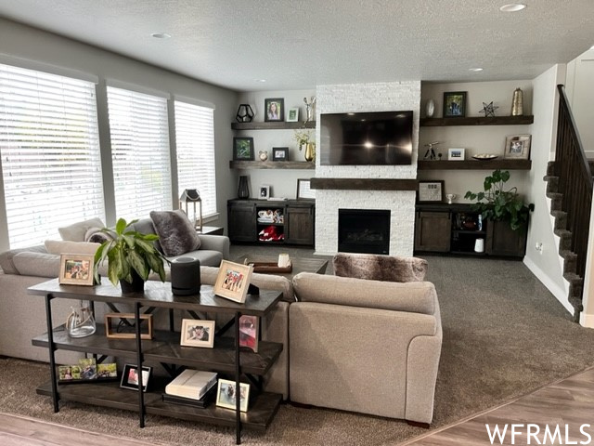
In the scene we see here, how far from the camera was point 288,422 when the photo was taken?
241cm

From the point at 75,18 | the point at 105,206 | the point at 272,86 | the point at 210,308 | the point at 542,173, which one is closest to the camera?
the point at 210,308

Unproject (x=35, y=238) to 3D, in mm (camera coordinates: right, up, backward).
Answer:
(-2336, -137, -3791)

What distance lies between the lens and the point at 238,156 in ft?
24.4

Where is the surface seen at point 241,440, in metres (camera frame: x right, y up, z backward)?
(-0.29, -1.15, -2.24)

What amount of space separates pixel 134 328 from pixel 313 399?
1.17 metres

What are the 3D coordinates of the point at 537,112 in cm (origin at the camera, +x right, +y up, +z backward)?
(328, 150, -578)

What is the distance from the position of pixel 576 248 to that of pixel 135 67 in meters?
5.15

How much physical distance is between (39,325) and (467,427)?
285 cm

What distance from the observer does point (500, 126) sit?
6.35 metres

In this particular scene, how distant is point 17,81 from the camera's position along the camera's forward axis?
357 cm

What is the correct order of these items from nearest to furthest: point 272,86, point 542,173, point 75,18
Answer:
point 75,18 < point 542,173 < point 272,86

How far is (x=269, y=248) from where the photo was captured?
7.05m

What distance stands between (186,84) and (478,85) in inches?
168

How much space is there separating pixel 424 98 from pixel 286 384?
5327 millimetres

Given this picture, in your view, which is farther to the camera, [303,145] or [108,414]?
[303,145]

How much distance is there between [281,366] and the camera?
8.16 feet

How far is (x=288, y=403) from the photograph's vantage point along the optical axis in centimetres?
257

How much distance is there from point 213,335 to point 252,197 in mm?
5372

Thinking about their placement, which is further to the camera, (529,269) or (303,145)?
(303,145)

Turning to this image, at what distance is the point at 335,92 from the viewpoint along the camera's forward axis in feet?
21.0

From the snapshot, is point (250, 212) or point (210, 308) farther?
point (250, 212)

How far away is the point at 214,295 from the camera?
226cm
